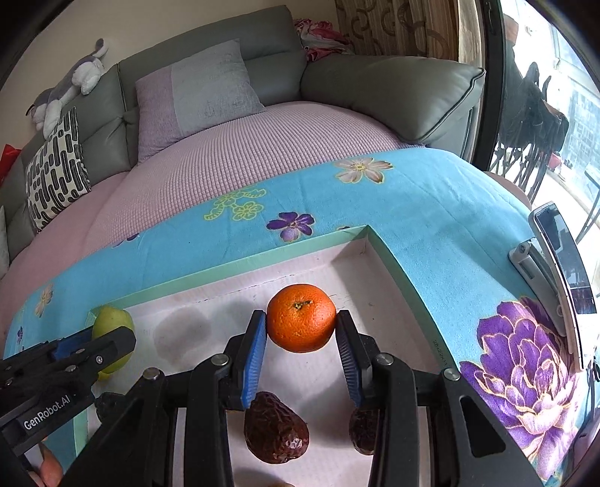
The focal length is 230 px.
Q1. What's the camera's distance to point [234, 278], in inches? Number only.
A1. 7.0

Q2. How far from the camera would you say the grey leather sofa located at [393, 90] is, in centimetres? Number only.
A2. 35.4

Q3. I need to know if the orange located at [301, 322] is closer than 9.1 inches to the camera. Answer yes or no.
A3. Yes.

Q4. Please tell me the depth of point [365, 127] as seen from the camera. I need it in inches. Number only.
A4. 15.2

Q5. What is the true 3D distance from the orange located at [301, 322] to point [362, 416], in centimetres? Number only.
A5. 6.0

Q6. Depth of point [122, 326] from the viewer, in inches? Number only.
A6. 4.6

